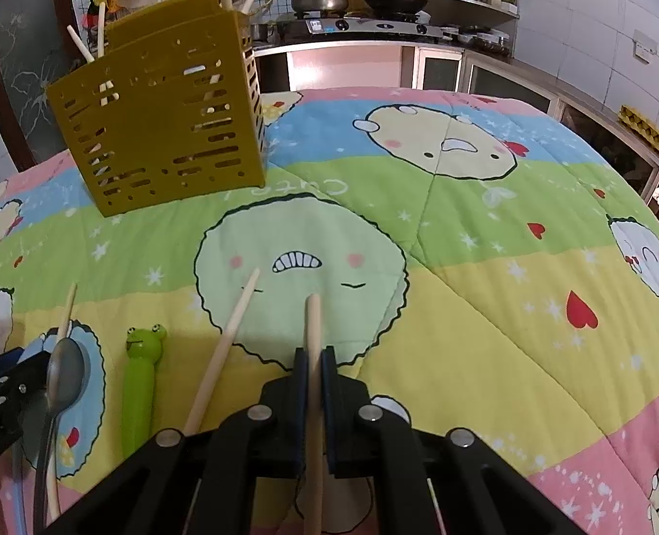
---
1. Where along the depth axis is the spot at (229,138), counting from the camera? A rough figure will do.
18 cm.
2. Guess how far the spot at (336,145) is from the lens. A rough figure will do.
24 cm.
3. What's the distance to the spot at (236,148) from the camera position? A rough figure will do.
19 cm.
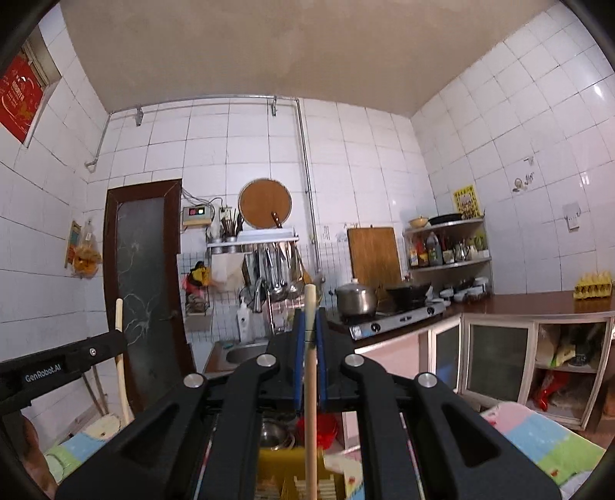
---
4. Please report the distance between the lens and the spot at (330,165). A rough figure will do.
181 cm.
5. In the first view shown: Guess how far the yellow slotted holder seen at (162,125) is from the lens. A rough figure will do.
16 cm.
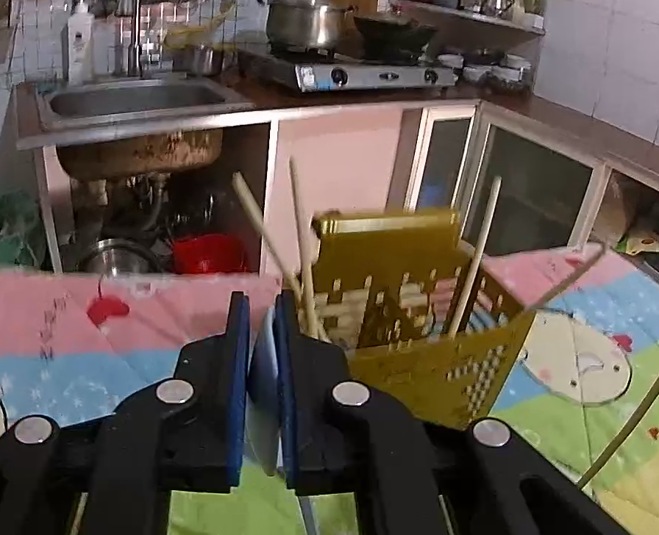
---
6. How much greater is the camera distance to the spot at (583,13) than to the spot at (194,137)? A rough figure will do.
53 cm.
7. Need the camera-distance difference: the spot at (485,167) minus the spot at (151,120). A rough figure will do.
78 cm.
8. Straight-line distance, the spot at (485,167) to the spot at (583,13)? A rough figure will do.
90 cm.
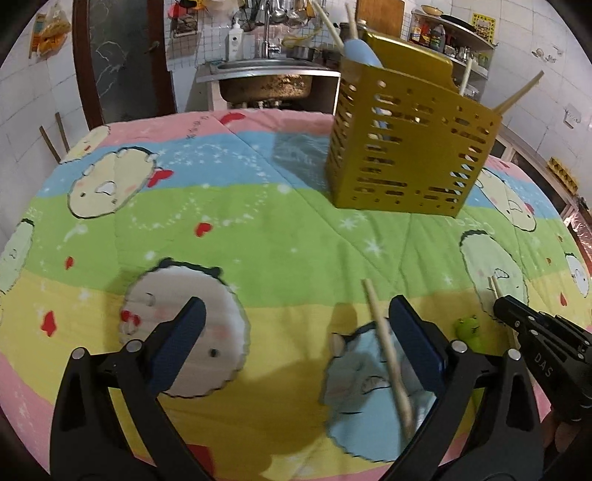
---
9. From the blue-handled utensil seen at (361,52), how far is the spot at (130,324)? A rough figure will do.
28 cm.
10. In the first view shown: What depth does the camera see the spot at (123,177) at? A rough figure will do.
18 cm.
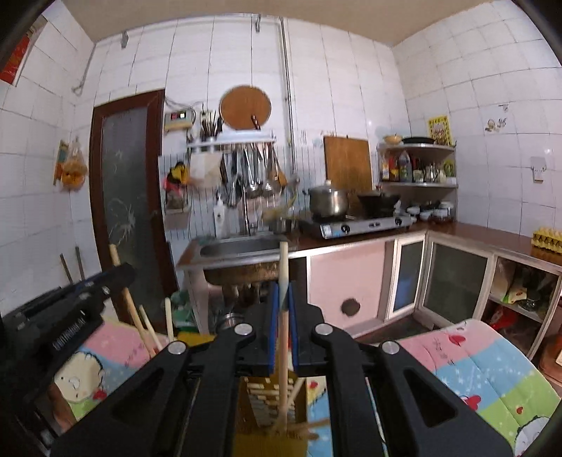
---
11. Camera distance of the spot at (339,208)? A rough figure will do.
123 cm.
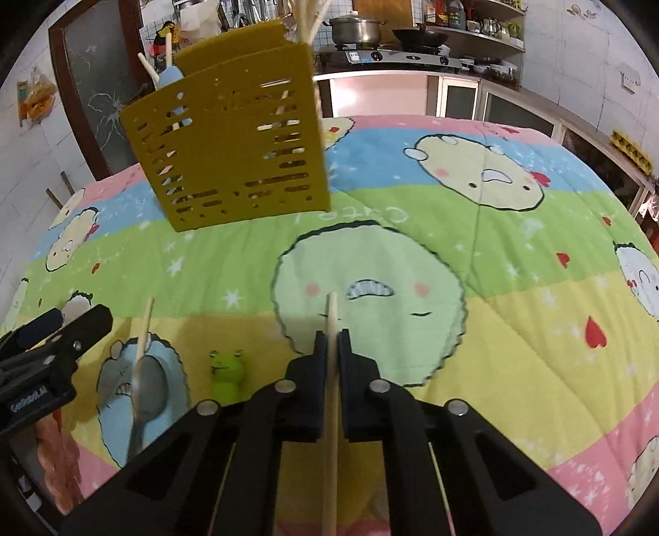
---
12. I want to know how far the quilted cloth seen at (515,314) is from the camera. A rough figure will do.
12 cm.
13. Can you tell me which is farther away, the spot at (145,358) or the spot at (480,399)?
The spot at (145,358).
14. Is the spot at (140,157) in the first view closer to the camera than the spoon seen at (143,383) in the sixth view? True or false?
False.
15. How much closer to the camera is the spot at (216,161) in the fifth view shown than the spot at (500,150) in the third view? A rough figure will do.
33 cm.
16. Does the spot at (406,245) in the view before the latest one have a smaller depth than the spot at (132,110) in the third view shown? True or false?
False.
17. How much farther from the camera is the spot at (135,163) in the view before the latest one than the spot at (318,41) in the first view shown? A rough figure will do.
38 cm.
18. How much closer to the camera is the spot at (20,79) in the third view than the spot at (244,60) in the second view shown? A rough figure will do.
21 cm.
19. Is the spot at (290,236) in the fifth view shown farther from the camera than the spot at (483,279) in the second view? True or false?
False.
